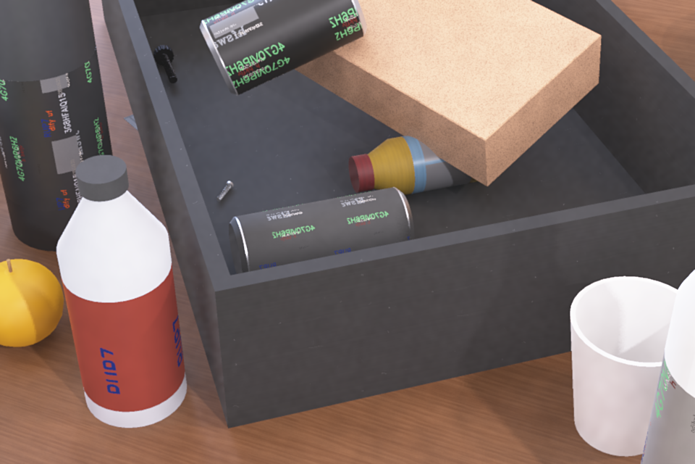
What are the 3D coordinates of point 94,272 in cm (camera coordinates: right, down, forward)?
(-15.2, 2.4, 72.7)

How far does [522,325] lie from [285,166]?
0.298m

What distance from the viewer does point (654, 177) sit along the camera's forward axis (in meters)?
0.986

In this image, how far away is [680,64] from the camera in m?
1.178

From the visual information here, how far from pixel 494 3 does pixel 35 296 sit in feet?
1.454

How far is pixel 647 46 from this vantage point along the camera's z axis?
0.965 metres

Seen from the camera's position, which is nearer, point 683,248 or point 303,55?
point 683,248

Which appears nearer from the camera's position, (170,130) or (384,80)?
(170,130)

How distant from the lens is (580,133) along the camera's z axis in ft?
3.539

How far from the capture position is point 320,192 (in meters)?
1.010

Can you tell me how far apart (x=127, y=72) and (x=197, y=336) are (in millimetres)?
318

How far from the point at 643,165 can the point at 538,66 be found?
0.130 metres

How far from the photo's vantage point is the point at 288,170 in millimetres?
1037

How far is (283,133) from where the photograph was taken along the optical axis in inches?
42.56

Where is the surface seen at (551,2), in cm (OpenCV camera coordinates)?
(18.8, -21.1, 111.5)

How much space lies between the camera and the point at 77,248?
0.730 meters
